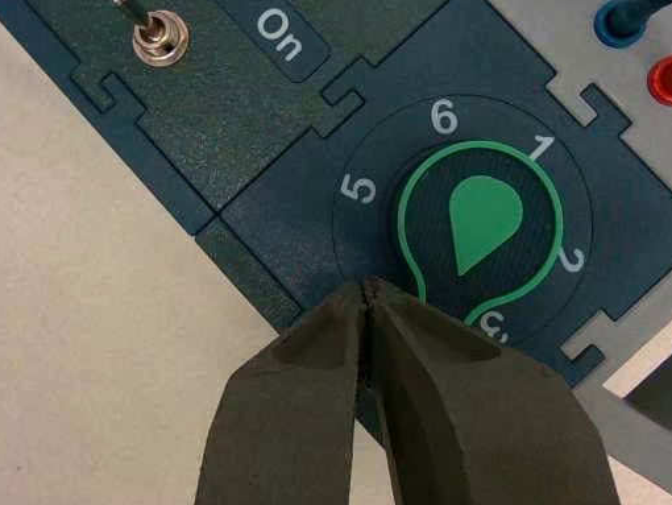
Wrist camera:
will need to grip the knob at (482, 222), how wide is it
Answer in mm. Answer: 41 millimeters.
